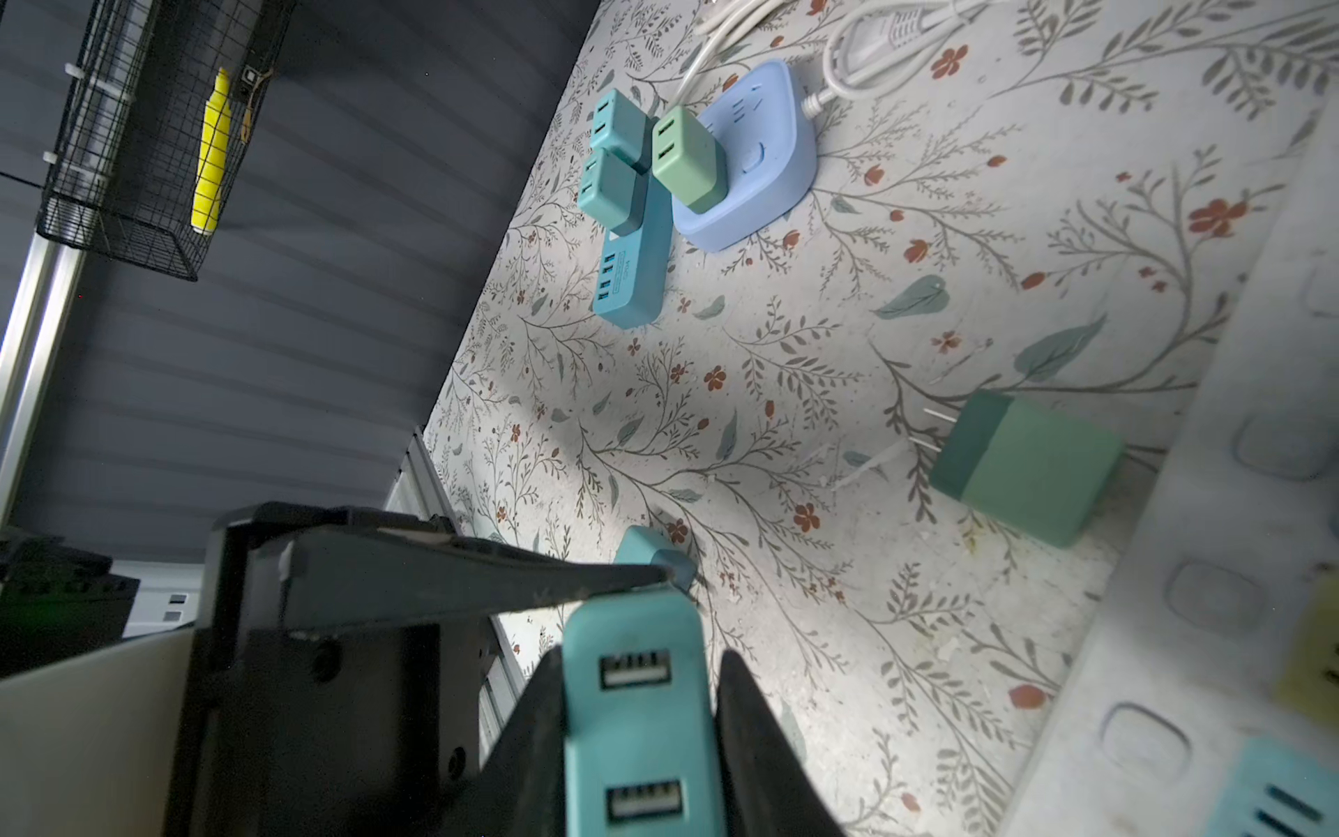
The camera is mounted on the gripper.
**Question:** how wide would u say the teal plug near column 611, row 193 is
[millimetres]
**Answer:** 50

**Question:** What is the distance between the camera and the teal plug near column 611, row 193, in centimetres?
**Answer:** 34.1

